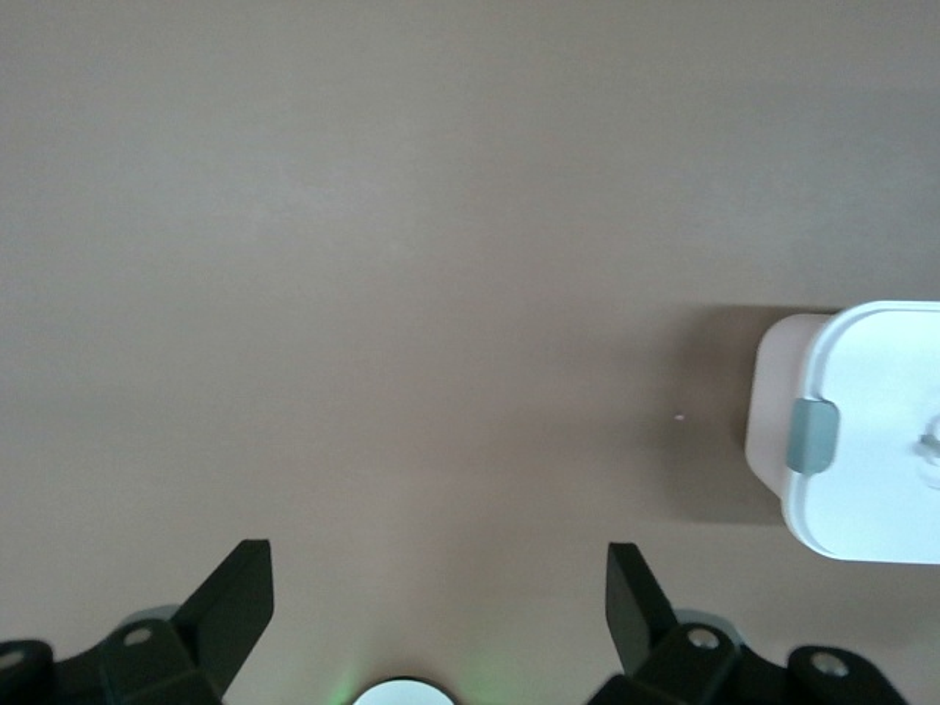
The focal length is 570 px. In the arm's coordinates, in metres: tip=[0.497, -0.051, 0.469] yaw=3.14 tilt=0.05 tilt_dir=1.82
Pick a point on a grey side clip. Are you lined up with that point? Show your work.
Grey side clip: pixel (812, 436)
Going straight down, the gripper lands at: (459, 356)
Error right in the image ≈ 0.303 m
Error up in the image ≈ -0.056 m
Image right, in the arm's axes = (cos(yaw), sin(yaw)) = (cos(3.14), sin(3.14)) = (-1.000, 0.002)
Image up, in the arm's axes = (-sin(yaw), cos(yaw)) = (-0.002, -1.000)
Move = error right × image right + error up × image up = 0.303 × (-1.000, 0.002) + (-0.056) × (-0.002, -1.000) = (-0.303, 0.057) m
New position = tip + move = (0.497, -0.051) + (-0.303, 0.057) = (0.194, 0.006) m
Distance to move = √((-0.303)² + 0.057²) = 0.308 m
Lined up (within 0.02 m)? 0.308 ≥ 0.02, so no
